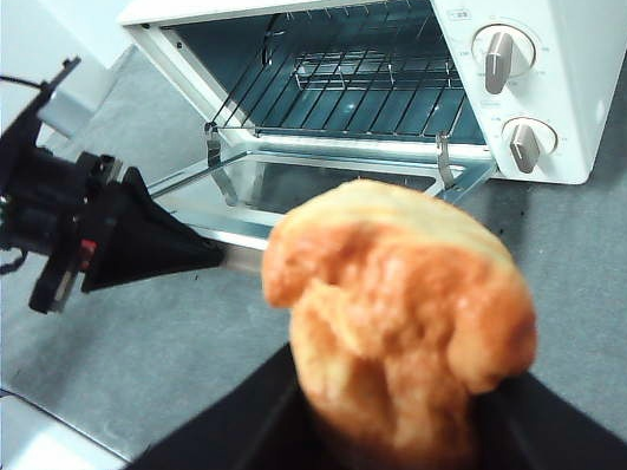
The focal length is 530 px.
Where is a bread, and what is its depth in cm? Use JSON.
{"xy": [413, 315], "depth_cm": 7.9}
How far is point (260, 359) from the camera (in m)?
0.435
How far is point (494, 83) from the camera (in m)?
0.302
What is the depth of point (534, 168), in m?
0.381
